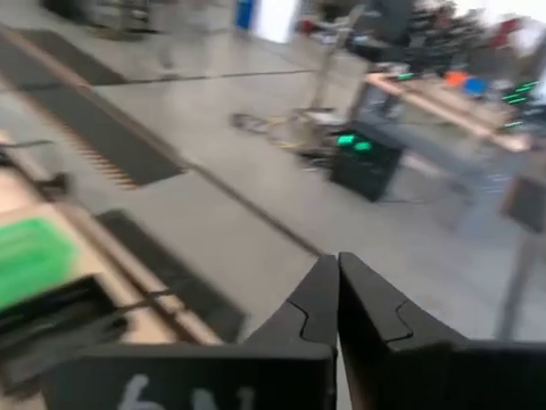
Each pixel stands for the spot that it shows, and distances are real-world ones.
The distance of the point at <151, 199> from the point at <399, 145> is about 1.96m.
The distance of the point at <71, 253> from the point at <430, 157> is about 2.99m.
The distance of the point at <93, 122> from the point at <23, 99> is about 0.57m.
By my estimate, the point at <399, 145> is 2.93m from the camera.
